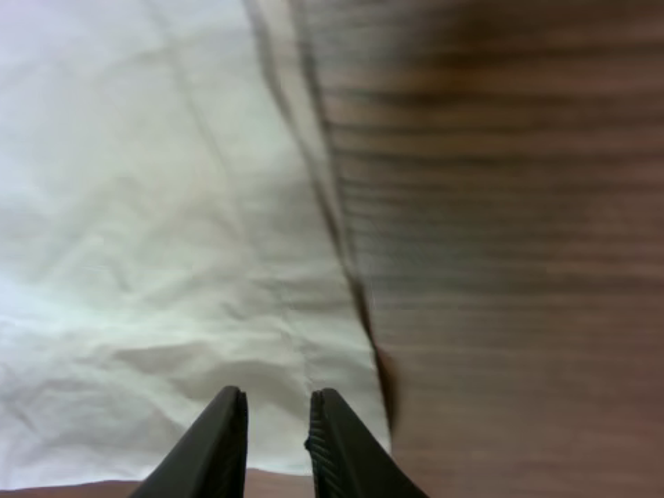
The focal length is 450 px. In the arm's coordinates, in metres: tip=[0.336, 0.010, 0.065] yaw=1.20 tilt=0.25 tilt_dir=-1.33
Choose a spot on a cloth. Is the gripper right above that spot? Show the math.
Cloth: at (91, 269)
Spot straight below the gripper: (322, 236)
Offset right in the picture ≈ -0.096 m
Offset up in the picture ≈ -0.031 m
Picture right, in the arm's axes = (cos(yaw), sin(yaw)) = (cos(1.20), sin(1.20)) = (0.362, 0.932)
Picture up, in the arm's axes = (-sin(yaw), cos(yaw)) = (-0.932, 0.362)
Move = offset right * picture right + offset up * picture up = -0.096 * (0.362, 0.932) + (-0.031) * (-0.932, 0.362) = (-0.006, -0.101) m
Goal = tip + move = (0.336, 0.010) + (-0.006, -0.101) = (0.330, -0.091) m
Length of the move = sqrt((-0.006)^2 + (-0.101)^2) = 0.101 m
Lined up (within 0.02 m)? 0.101 >= 0.02, so no
